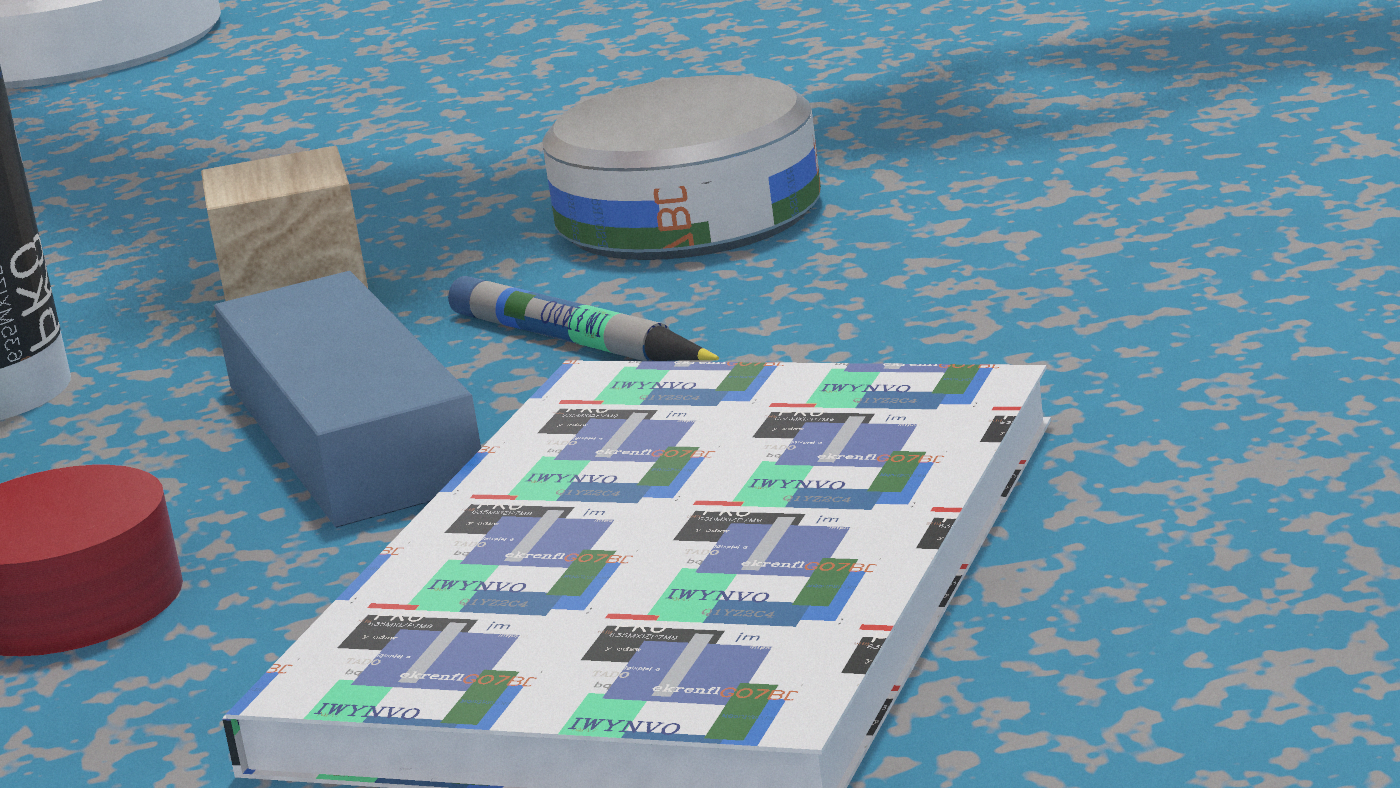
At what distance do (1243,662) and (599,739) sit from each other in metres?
0.136

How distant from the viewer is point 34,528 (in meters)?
0.680

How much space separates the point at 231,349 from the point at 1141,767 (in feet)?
1.099

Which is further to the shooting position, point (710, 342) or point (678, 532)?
point (710, 342)

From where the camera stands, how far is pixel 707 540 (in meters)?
0.646

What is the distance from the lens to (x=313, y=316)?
31.05 inches

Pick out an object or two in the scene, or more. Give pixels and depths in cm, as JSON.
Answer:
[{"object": "can", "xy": [682, 167], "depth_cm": 85.8}, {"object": "block", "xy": [282, 221], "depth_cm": 84.6}]

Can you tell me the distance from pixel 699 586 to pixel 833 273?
235 mm

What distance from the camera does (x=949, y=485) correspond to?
0.657 m

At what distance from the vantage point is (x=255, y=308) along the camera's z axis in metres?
0.801

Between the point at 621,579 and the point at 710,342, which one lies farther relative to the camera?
the point at 710,342

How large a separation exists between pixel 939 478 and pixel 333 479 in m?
0.156

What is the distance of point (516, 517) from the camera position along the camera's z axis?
0.672 metres

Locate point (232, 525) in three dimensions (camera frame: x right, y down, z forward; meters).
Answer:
(-0.119, 0.033, 0.728)

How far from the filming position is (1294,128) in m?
0.913

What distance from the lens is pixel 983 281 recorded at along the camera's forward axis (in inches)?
32.32

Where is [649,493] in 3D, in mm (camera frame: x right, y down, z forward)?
(-12, 23, 675)

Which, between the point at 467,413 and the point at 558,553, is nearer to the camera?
the point at 558,553
